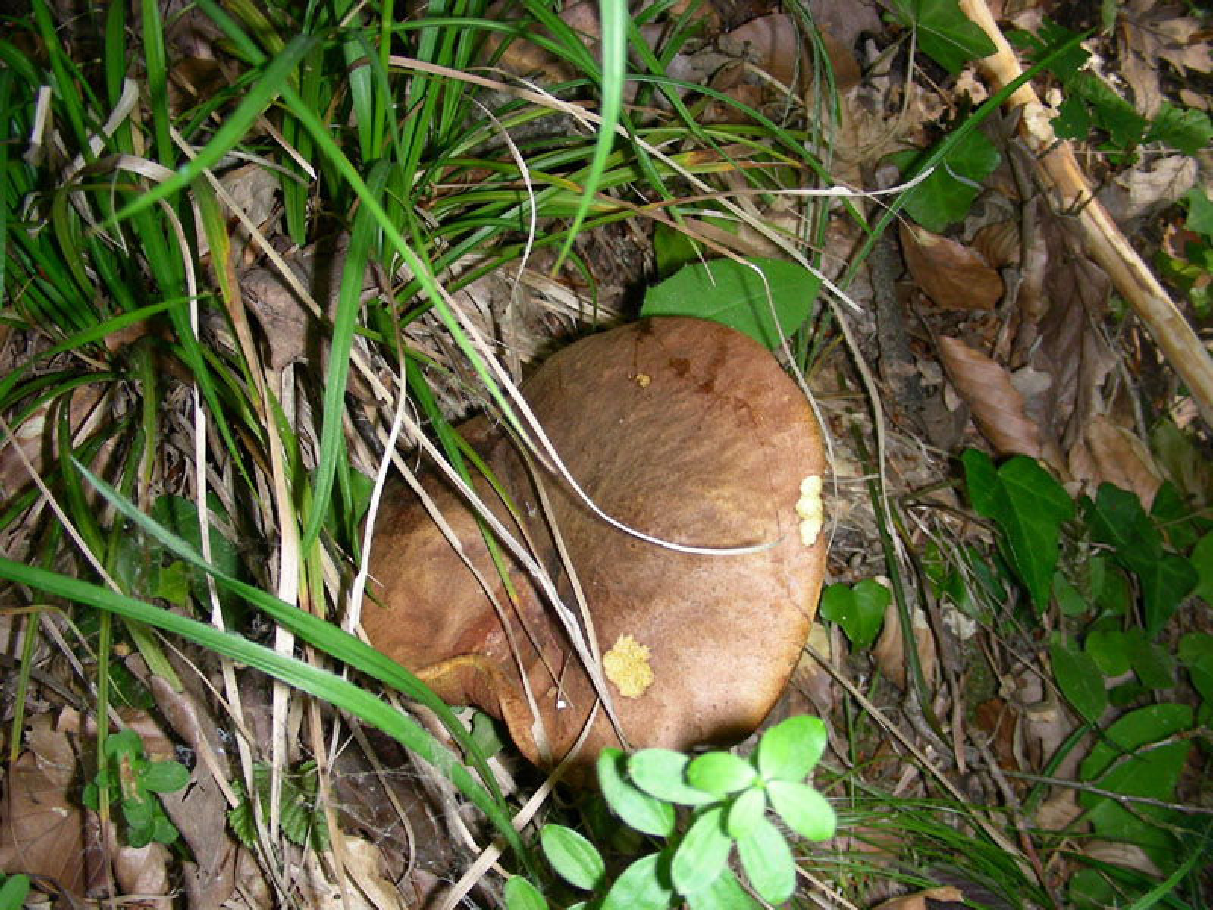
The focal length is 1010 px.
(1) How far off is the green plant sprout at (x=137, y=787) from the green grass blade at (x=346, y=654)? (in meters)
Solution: 0.123
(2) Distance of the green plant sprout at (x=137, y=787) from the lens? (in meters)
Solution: 0.341
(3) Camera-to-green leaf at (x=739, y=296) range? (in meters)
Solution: 0.388
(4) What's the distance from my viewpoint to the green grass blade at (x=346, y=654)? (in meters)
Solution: 0.276
